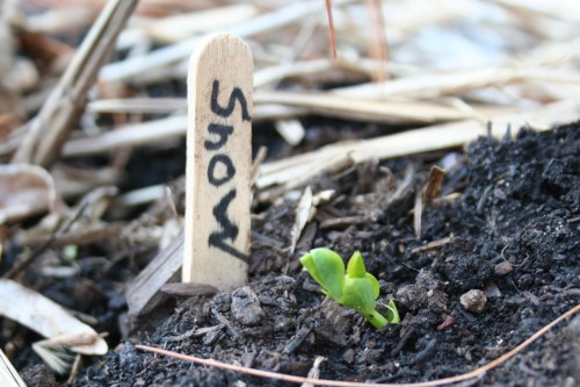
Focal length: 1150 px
Am I right that the green seedling is closer to the camera than the surface at (137, 292), or not?
a) Yes b) No
Answer: a) Yes
Can you measure the popsicle stick marker at (217, 162) to the green seedling at (349, 284)?
a) 6.6 cm b) 1.6 cm c) 3.2 cm d) 0.8 cm
Answer: c) 3.2 cm
Distance of the surface at (137, 292) relative to the surface at (226, 191)?
a) 2.5 cm b) 8.6 cm c) 4.7 cm d) 15.9 cm
Answer: a) 2.5 cm
Along the viewing direction, how far away is the popsicle stick marker?
a) 40.6 cm b) 187.5 cm c) 87.2 cm d) 18.9 cm
Answer: d) 18.9 cm
Report the depth value at the surface at (403, 322).
a) 10.1 cm b) 17.6 cm
Answer: b) 17.6 cm
How far does the camera sit from the surface at (226, 191)?
a) 33.9 cm b) 19.1 cm
Answer: b) 19.1 cm
Depth of the surface at (472, 262) from the viewer?
a) 11.6 cm b) 7.4 cm c) 18.3 cm d) 28.8 cm
Answer: c) 18.3 cm
